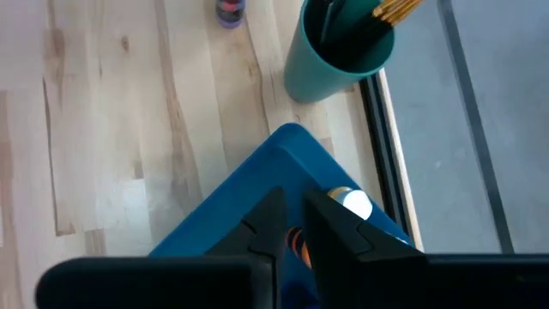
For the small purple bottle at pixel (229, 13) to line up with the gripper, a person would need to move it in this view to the right.
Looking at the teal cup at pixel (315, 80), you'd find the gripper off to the left in this shot.
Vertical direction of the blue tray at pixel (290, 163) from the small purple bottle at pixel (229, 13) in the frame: down
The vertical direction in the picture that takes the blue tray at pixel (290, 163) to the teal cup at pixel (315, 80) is up.
